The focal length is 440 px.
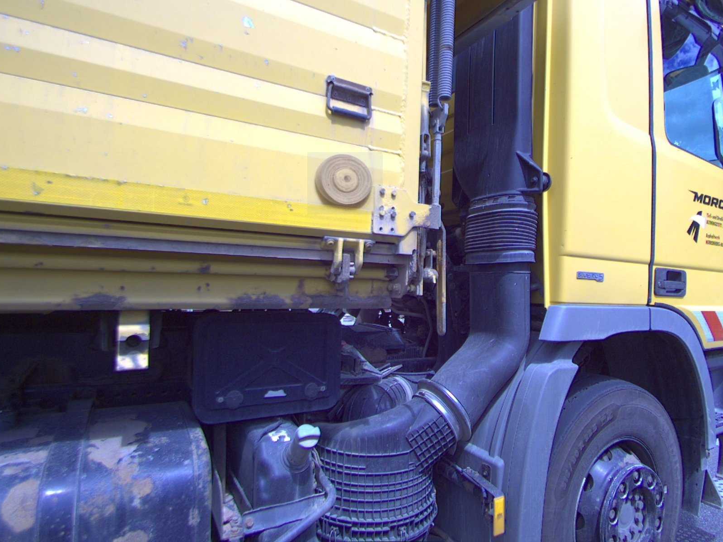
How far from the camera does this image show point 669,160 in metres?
1.91

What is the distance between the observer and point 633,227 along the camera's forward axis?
1675 mm

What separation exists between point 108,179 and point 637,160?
5.98 ft

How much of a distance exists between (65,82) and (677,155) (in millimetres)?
2319

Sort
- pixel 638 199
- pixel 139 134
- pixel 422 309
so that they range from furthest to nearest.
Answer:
1. pixel 422 309
2. pixel 638 199
3. pixel 139 134

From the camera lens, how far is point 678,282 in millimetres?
1979

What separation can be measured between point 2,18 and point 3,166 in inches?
12.8

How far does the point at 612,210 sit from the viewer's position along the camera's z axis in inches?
68.4

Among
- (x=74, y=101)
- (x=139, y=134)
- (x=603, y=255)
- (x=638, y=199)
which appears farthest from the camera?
(x=638, y=199)

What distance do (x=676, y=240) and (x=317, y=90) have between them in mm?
1765

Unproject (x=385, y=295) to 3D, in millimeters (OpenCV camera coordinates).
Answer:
(159, 152, 2829)

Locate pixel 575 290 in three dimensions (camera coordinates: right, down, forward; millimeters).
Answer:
(755, 65, 1518)

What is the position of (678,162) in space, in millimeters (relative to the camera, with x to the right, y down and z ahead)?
(1448, -475, 1942)

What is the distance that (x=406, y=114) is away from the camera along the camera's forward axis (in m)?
1.28

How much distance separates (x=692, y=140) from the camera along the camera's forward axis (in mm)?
1913

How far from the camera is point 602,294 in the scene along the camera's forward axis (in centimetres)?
171

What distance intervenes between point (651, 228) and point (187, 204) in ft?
5.81

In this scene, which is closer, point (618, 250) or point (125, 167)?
point (125, 167)

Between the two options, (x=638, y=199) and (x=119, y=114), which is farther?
(x=638, y=199)

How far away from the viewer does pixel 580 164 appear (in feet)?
5.07

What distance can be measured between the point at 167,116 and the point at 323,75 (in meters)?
0.47

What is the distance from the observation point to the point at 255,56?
3.49 feet
